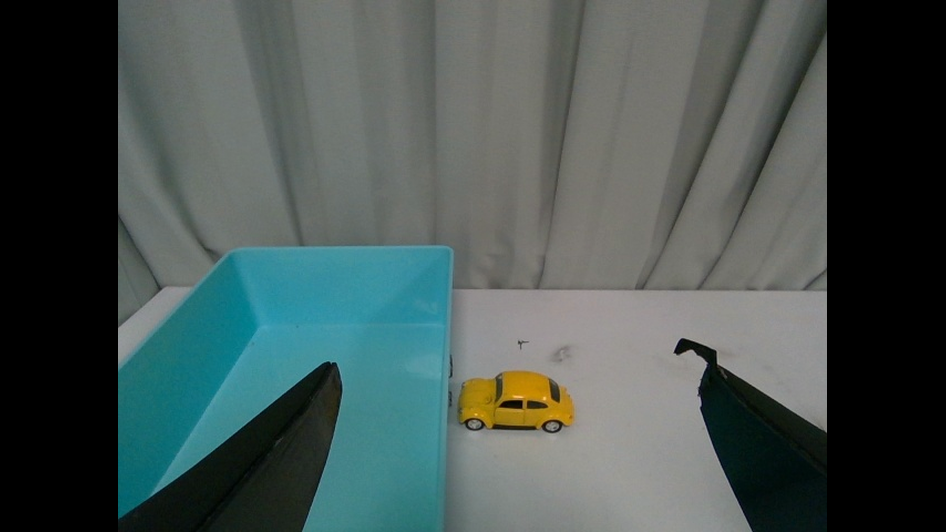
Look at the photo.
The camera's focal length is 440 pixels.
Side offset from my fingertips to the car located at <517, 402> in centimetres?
3.1 to the right
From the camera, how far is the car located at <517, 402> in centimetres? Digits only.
38.2
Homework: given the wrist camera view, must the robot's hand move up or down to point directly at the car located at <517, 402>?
down
